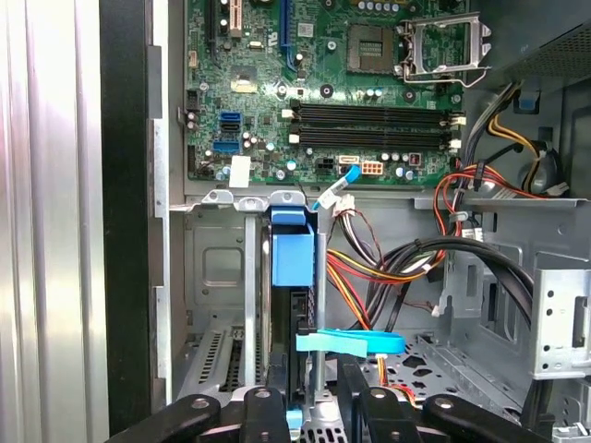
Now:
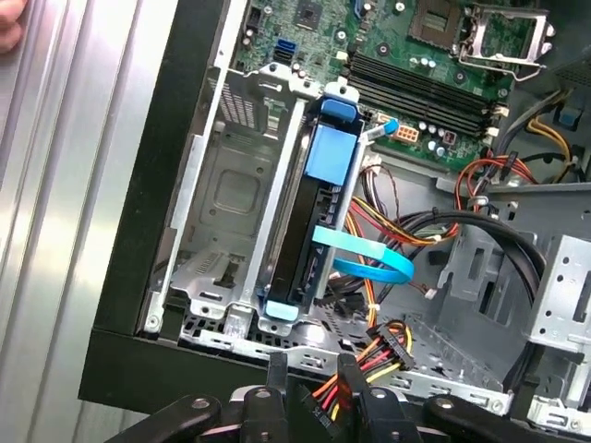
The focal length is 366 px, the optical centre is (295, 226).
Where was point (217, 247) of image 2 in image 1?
[219, 324]
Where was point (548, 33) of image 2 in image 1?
[485, 34]
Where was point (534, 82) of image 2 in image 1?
[484, 81]
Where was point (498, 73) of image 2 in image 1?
[446, 83]
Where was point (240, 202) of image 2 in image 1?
[229, 275]
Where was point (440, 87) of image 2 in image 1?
[393, 112]
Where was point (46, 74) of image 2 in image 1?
[10, 205]
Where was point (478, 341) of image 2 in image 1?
[492, 357]
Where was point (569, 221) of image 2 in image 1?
[548, 235]
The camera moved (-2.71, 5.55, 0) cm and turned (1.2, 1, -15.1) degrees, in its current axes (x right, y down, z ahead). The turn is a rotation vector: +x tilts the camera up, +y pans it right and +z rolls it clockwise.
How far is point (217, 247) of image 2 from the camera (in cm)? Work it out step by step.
In image 1: (219, 324)
Lens distortion: small
Without the rotation = (219, 324) rotated by (-1.2, -1, 15.1) degrees = (188, 308)
Parallax in y = 308 − 247 = 61 px
Pixels from centre = 308 − 226 = 82 px
Depth = (focal length × move down − pixels from centre × move ahead) ÷ parallax = (366 × 5.55 − 82 × 0) ÷ 61 = (2031.3 − 0) ÷ 61 = 2031.3 ÷ 61 = 33.3 cm
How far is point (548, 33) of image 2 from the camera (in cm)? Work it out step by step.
In image 1: (485, 34)
Lens distortion: small
Without the rotation = (485, 34) rotated by (-1.2, -1, 15.1) degrees = (517, 99)
Parallax in y = 99 − 33 = 66 px
Pixels from centre = 99 − 226 = -127 px
Depth = (focal length × move down − pixels from centre × move ahead) ÷ parallax = (366 × 5.55 − (-127) × 0) ÷ 66 = (2031.3 − 0) ÷ 66 = 2031.3 ÷ 66 = 30.8 cm
